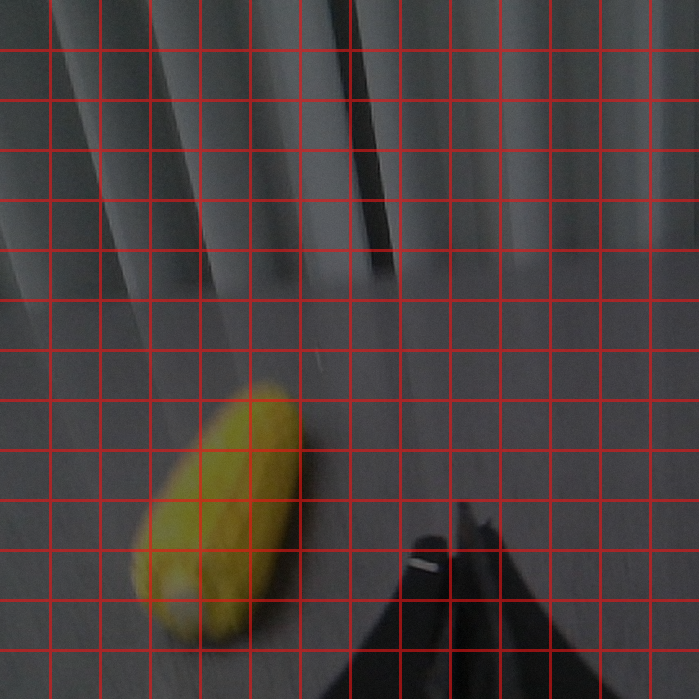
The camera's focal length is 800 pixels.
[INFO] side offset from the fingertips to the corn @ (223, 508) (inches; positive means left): 3.6
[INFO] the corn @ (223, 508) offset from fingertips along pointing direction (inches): 7.1
